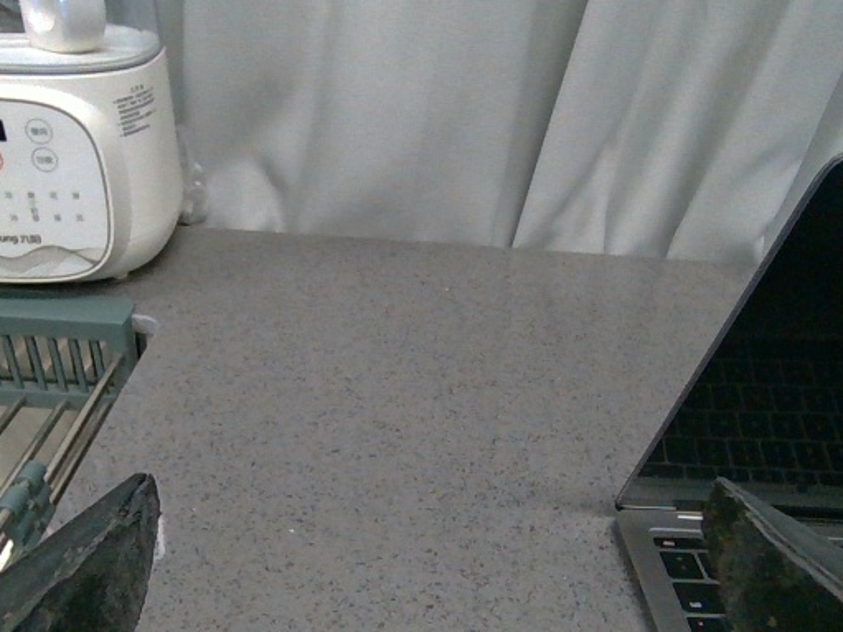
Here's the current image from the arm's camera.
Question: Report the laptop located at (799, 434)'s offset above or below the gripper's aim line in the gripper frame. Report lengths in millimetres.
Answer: Down 115 mm.

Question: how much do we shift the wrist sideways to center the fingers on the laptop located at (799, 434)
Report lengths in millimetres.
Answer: Right 200 mm.

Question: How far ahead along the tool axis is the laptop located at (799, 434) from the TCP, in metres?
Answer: 0.179 m.

